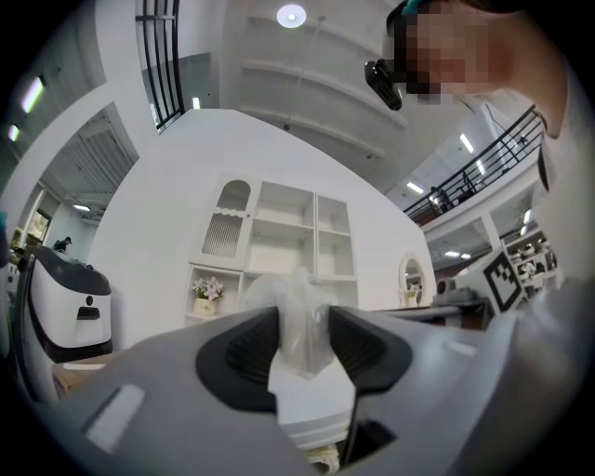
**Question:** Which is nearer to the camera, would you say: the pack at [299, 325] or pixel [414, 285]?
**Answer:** pack at [299, 325]

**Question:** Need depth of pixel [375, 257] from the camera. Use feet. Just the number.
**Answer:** 4.3

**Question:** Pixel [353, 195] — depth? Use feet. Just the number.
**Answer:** 5.2

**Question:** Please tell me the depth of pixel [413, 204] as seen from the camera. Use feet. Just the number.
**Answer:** 13.2

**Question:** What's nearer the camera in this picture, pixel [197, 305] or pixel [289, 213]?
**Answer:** pixel [197, 305]

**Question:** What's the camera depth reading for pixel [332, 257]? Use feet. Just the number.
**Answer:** 3.8

